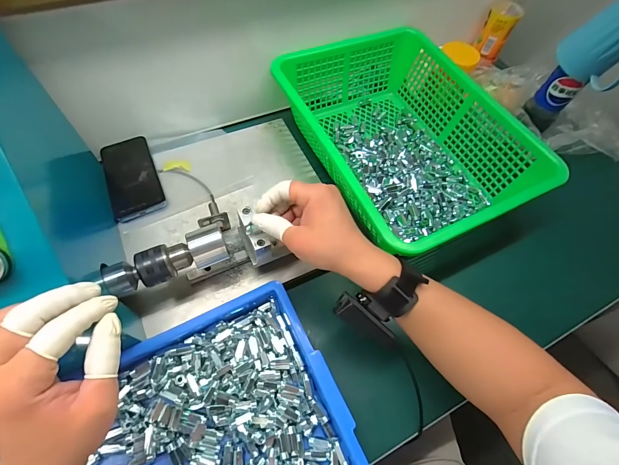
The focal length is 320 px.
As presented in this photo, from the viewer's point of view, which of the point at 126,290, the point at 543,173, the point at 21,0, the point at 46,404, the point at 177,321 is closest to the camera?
the point at 46,404

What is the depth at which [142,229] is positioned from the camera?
0.45 m

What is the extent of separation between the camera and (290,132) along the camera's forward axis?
0.57m

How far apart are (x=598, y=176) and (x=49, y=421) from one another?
797 millimetres

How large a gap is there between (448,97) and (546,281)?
17.93 inches

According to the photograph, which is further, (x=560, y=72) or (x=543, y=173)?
(x=560, y=72)

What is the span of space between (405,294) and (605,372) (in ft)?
4.13

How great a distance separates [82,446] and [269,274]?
254mm

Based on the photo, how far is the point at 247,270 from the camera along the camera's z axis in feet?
1.43

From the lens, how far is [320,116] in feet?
2.06

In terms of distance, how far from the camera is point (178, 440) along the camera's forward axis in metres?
0.35

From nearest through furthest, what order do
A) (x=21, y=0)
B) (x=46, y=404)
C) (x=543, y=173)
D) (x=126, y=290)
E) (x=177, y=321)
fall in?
(x=46, y=404)
(x=126, y=290)
(x=177, y=321)
(x=543, y=173)
(x=21, y=0)

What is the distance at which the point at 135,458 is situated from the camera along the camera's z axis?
1.135 feet

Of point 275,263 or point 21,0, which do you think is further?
point 21,0

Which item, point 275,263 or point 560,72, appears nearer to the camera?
point 275,263

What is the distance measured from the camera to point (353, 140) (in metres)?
0.60

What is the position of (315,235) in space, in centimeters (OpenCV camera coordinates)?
(0.6, 0.2, 32.4)

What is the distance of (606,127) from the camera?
0.62 meters

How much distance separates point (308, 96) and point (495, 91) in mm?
377

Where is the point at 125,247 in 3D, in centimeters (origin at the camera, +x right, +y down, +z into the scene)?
(-25.6, 2.1, 44.2)

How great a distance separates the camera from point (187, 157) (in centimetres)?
52.1

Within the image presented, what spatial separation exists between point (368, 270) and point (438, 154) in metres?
0.36

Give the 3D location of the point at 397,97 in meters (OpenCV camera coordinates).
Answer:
(0.183, -0.281, 0.660)
